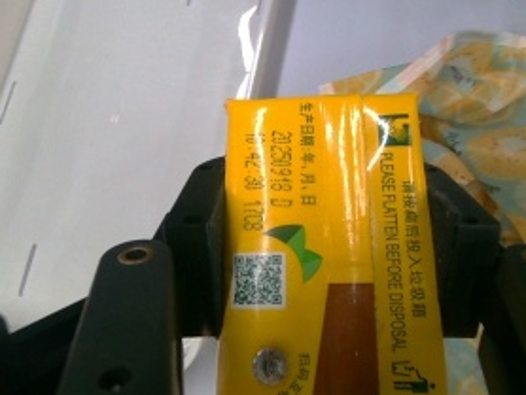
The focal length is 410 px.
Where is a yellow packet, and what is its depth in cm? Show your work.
Pixel: (330, 354)
Opposite edges: (227, 261), (432, 259)
Size in pixels = √((432 - 227)² + (261 - 259)²) = 205 px
Physical size ≈ 4.3 cm
Distance = focal length × physical size / size in pixels = 410 × 4.3 / 205 = 8.6 cm
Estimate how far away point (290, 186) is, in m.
0.092
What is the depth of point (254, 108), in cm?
9.8
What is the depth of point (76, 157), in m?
0.293
